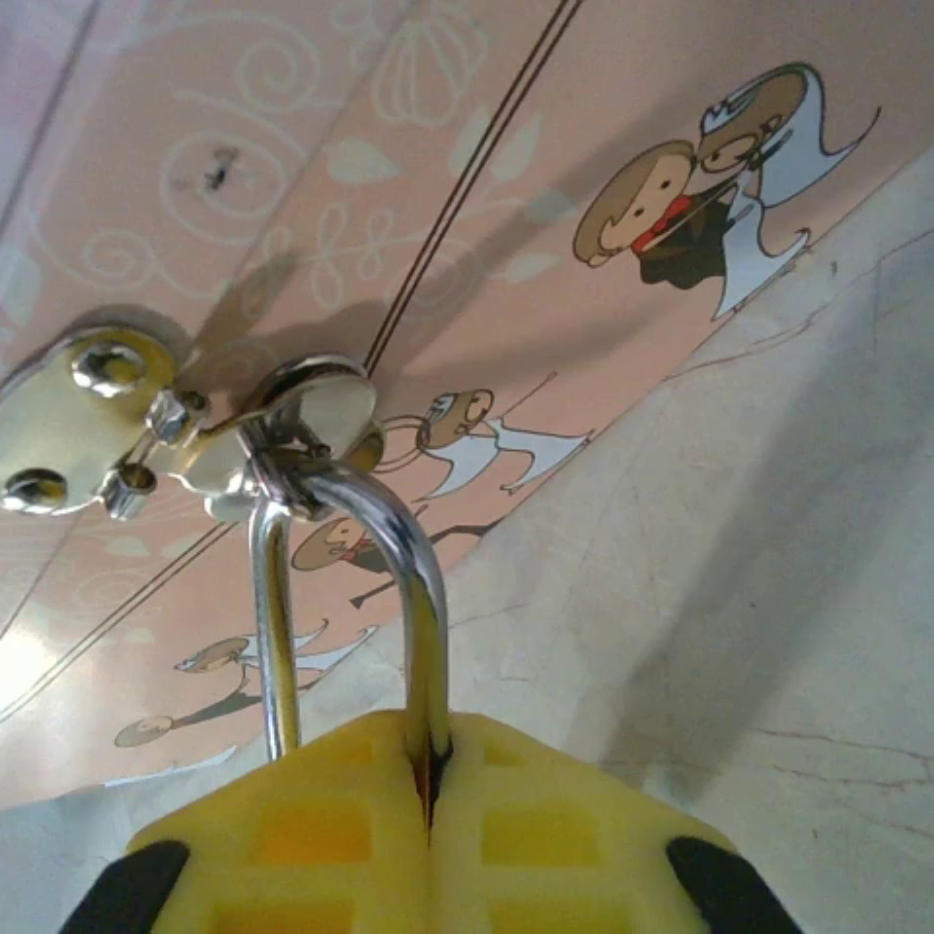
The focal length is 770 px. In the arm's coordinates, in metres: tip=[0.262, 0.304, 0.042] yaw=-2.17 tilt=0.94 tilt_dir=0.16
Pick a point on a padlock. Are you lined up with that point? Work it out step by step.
Padlock: at (413, 584)
Where the gripper would land if it went straight down: (567, 727)
Error right in the picture: about 0.013 m (as if seen from straight overhead; perspective puts the point's pixel left of the landing spot)
Error up in the picture: about 0.021 m
Picture right, in the arm's axes = (cos(yaw), sin(yaw)) = (cos(-2.17), sin(-2.17)) = (-0.564, -0.826)
Picture up, in the arm's axes = (-sin(yaw), cos(yaw)) = (0.826, -0.564)
Move = error right * picture right + error up * picture up = 0.013 * (-0.564, -0.826) + 0.021 * (0.826, -0.564) = (0.010, -0.023) m
New position = tip + move = (0.262, 0.304) + (0.010, -0.023) = (0.272, 0.281) m
Distance to move = sqrt(0.010^2 + (-0.023)^2) = 0.025 m
Lined up (within 0.02 m)? 0.025 >= 0.02, so no
